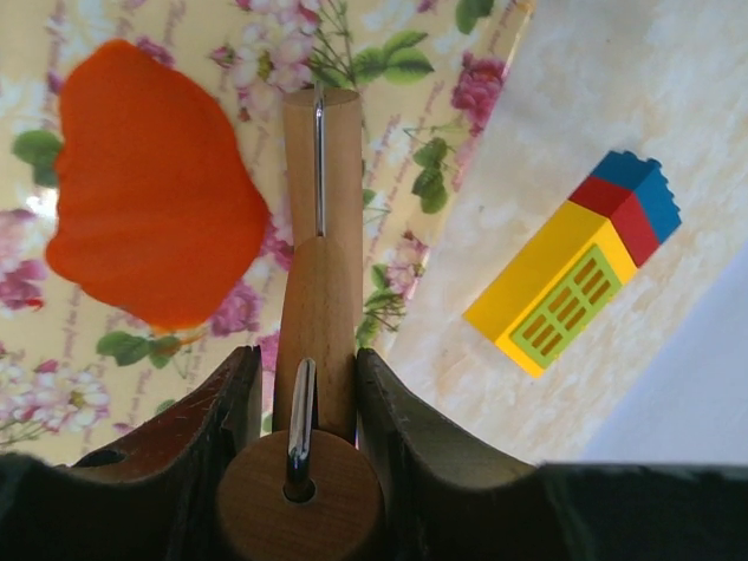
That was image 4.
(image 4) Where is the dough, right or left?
left
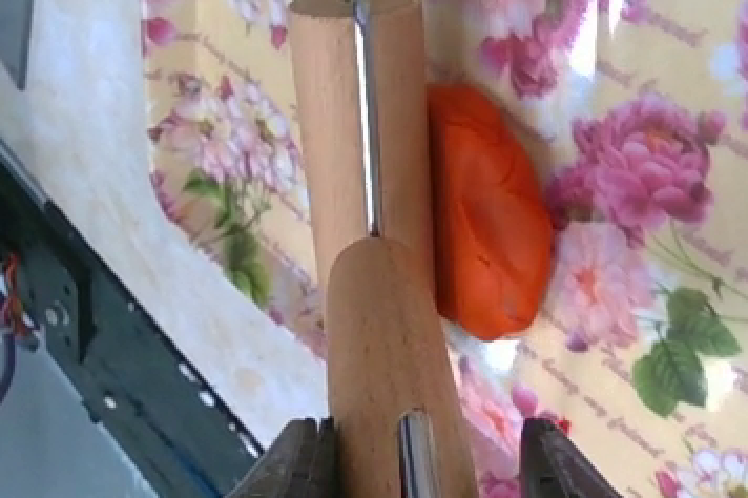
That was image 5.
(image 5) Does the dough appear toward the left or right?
right
